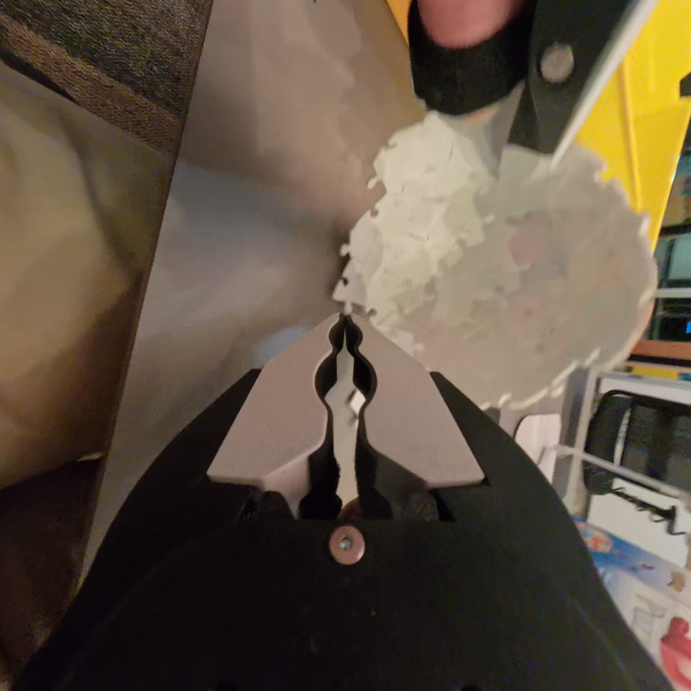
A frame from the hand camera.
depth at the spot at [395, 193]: 15.4 centimetres.
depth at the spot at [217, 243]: 13.2 centimetres.
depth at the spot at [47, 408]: 12.3 centimetres.
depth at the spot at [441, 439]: 7.3 centimetres.
